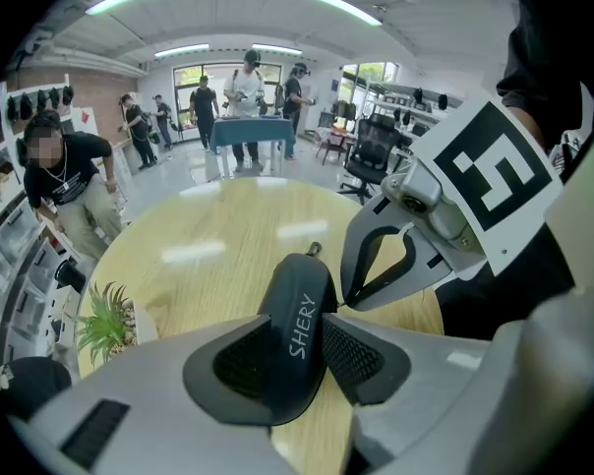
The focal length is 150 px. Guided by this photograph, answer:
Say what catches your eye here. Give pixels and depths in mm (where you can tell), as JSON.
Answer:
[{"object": "round light-wood worktop", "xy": [211, 251], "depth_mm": 212}, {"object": "black oval glasses case", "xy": [302, 280]}]

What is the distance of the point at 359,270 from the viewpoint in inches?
5.58

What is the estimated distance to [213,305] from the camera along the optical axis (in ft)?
0.516

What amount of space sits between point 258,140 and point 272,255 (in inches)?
67.61

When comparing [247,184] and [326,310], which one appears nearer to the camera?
[326,310]

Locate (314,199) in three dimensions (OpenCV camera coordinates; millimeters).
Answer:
(41, -91, 344)

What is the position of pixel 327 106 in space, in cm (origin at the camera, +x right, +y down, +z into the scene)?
(120.1, -517.8, 471.5)

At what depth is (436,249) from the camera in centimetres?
9.0

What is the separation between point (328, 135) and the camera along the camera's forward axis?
7.856ft

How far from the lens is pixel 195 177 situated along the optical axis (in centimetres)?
207.9

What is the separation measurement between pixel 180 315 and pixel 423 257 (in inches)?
10.17

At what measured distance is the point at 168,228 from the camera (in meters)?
0.232

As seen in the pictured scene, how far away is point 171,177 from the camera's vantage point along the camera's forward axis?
2.076 metres

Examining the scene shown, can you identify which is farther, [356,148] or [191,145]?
[191,145]

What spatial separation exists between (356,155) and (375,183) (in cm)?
61.5

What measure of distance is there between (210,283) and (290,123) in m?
1.878

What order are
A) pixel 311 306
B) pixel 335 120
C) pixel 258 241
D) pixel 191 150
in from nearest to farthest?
pixel 311 306 → pixel 258 241 → pixel 191 150 → pixel 335 120

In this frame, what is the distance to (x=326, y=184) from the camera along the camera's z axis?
2.173 metres
